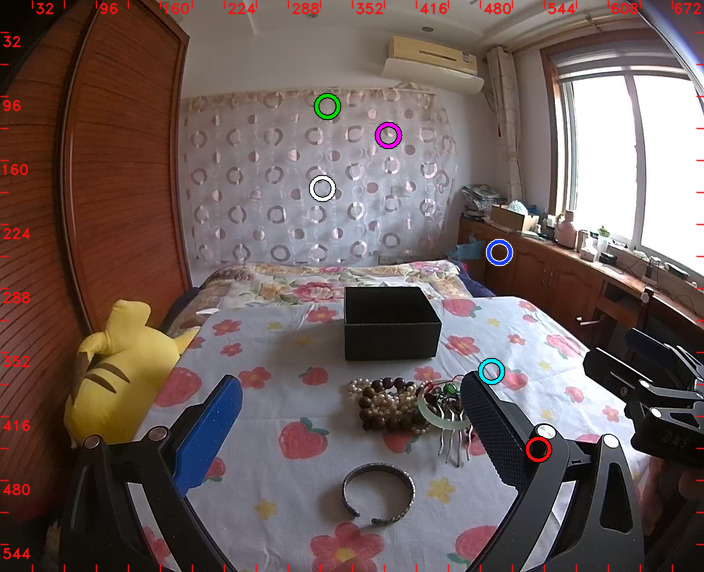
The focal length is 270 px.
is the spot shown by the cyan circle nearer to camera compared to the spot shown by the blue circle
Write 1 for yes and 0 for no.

1

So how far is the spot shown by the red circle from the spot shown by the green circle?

About 7.5 ft

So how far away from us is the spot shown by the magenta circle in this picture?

About 6.2 ft

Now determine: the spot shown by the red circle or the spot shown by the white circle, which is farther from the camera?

The spot shown by the white circle

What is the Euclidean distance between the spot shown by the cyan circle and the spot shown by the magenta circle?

About 6.9 ft

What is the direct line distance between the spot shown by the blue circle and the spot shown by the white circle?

About 4.7 ft

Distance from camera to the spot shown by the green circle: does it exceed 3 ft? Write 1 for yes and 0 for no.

1

